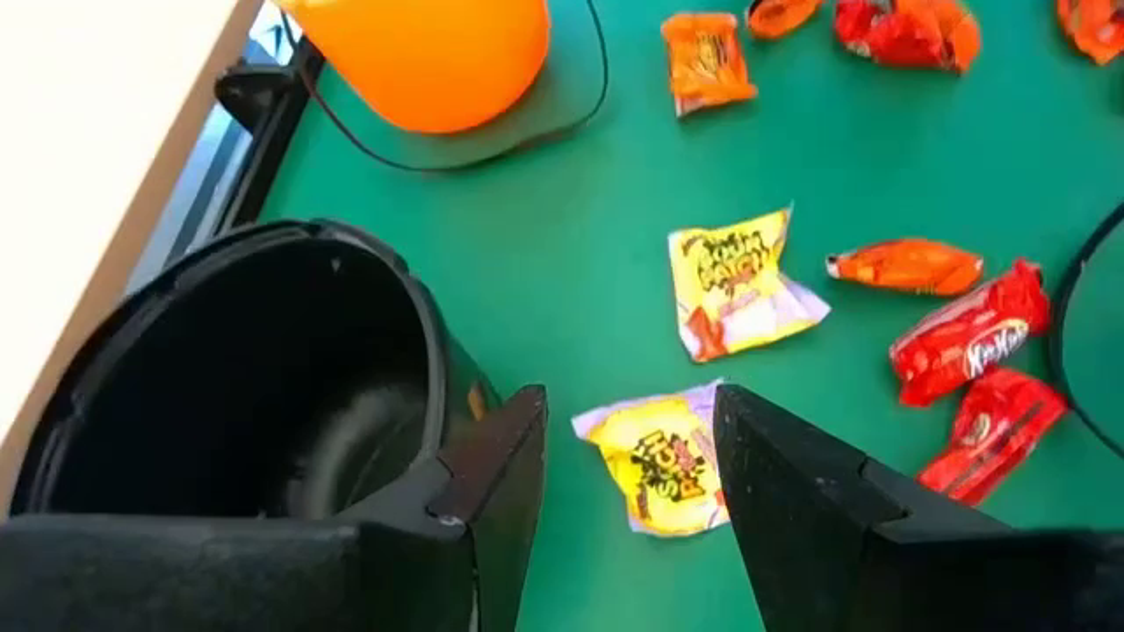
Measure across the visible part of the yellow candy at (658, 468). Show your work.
Real span: about 6.4 cm
Edge pixels: (644, 398), (673, 535)
Apparent span = sqrt((673 - 644)^2 + (535 - 398)^2) = 140 px
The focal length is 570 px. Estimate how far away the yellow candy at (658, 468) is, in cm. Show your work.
Distance from the camera = focal length * real span / apparent span = 570 * 6.4 / 140 = 26.1 cm
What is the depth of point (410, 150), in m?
0.425
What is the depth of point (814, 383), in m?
0.283
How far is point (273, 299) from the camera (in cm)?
26.4
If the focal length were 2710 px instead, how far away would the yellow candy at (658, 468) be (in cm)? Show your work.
Distance from the camera = focal length * real span / apparent span = 2710 * 6.4 / 140 = 123.9 cm
